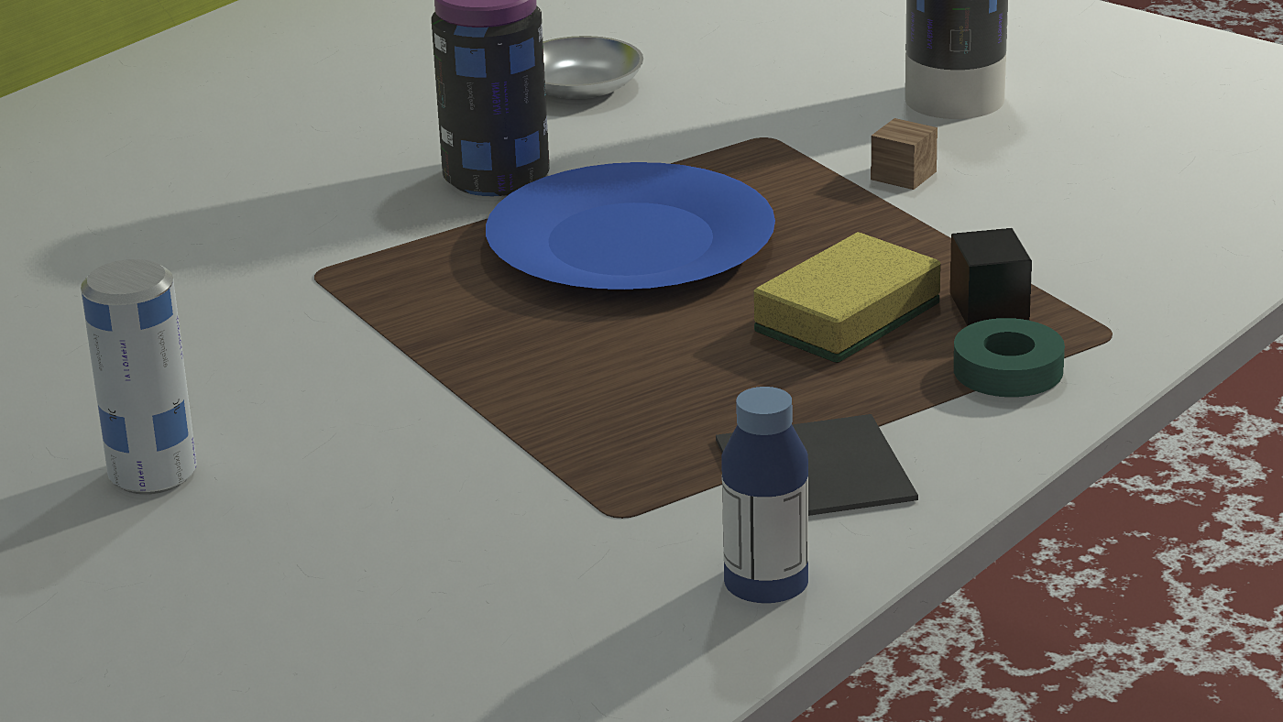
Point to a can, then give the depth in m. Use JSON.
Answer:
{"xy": [139, 376], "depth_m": 1.607}

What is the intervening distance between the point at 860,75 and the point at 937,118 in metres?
0.102

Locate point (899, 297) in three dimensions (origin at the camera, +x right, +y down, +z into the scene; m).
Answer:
(0.167, -0.041, 1.790)

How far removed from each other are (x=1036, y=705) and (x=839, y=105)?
0.687m

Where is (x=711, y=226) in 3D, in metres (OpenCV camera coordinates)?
(0.049, -0.093, 1.931)

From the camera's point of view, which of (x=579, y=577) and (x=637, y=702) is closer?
(x=637, y=702)

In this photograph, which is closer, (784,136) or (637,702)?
(637,702)

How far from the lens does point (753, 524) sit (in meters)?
1.504

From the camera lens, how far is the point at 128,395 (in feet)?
5.291

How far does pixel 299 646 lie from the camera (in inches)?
59.24

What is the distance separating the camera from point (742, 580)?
152.5 centimetres

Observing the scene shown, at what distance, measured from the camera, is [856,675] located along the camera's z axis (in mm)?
2581

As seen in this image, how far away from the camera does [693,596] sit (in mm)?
1536

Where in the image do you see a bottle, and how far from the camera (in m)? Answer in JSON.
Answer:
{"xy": [765, 500], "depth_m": 1.495}

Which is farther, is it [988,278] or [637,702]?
[988,278]

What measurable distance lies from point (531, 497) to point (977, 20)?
62.4 centimetres

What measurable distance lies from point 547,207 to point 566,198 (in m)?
0.019

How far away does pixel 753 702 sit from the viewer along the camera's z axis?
144.6 centimetres

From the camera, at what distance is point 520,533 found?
159.8 centimetres
